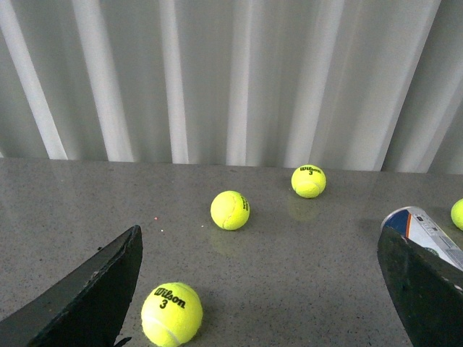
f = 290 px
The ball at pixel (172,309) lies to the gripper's left.
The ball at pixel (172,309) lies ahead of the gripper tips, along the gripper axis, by twelve centimetres.
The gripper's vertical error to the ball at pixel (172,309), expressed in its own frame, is twenty-one centimetres down.
